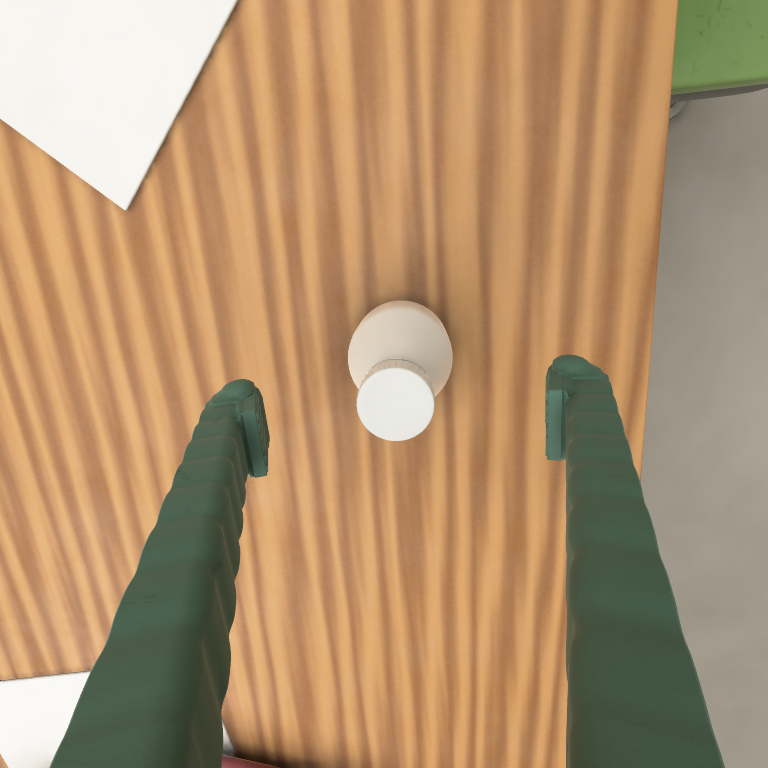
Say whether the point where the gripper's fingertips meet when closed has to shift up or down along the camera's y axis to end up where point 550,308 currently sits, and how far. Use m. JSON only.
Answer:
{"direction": "up", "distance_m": 0.060}

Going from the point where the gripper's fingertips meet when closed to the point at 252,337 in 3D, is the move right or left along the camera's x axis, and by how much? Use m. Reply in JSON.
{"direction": "left", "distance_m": 0.101}

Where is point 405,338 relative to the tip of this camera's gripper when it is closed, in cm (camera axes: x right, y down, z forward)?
(0.2, -3.4, 0.0)

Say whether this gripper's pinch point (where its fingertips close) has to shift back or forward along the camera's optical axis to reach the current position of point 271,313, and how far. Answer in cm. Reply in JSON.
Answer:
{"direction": "forward", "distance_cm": 7.3}

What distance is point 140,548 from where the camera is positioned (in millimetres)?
369

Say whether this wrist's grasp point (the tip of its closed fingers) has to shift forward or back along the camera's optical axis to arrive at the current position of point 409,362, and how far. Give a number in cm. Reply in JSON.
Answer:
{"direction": "back", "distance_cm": 3.2}

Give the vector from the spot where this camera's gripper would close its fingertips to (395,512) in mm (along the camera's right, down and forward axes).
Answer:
(-1, 88, 112)

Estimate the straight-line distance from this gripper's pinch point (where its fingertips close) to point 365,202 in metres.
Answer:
0.135

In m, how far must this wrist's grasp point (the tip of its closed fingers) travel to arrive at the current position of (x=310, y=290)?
0.115

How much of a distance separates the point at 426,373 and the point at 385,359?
20 mm

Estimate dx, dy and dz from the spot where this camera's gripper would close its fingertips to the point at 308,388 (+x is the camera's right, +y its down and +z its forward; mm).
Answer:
(-63, -7, 87)

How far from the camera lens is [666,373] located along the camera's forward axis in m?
1.054

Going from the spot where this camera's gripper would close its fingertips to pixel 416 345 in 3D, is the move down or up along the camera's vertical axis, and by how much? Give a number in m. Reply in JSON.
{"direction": "up", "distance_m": 0.030}

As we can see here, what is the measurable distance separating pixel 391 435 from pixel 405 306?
0.097 m

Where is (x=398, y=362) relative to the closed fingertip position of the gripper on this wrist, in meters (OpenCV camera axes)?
(-0.003, -0.020, -0.036)

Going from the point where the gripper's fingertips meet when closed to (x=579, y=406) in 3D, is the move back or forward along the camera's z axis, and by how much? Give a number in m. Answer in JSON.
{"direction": "back", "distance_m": 0.062}

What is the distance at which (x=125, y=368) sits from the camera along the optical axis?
1.062 feet

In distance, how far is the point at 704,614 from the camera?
1241mm

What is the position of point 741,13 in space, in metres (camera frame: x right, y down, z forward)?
(0.344, -0.356, 0.433)
